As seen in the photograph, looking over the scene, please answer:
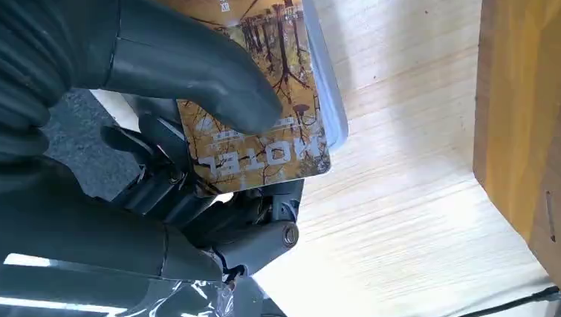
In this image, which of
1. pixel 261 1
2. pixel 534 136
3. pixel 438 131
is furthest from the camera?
pixel 438 131

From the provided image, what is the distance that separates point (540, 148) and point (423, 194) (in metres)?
0.12

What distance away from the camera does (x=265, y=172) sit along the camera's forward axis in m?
0.13

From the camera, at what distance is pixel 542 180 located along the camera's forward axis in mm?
173

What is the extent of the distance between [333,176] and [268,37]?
6.31 inches

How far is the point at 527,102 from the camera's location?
0.546ft

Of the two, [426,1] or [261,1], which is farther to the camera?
[426,1]

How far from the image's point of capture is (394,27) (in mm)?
190

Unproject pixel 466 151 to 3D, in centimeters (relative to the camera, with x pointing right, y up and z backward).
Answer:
(14.3, 0.5, -25.2)

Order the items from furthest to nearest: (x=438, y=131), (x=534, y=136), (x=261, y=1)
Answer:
(x=438, y=131), (x=534, y=136), (x=261, y=1)

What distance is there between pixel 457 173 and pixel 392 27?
0.14 m

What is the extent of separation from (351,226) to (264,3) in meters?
0.23

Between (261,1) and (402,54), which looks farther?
(402,54)

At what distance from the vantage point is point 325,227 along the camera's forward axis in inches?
11.59

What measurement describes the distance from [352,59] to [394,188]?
0.12m

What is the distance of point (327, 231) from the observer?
0.976 feet

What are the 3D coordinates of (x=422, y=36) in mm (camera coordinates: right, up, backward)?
(85, 73, -194)

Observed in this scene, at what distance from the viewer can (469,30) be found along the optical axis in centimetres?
19.4

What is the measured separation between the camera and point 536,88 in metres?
0.16

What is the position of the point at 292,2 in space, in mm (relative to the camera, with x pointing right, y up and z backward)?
(4, 55, -113)

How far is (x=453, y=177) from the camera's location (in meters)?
0.27

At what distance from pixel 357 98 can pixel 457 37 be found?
6.8cm
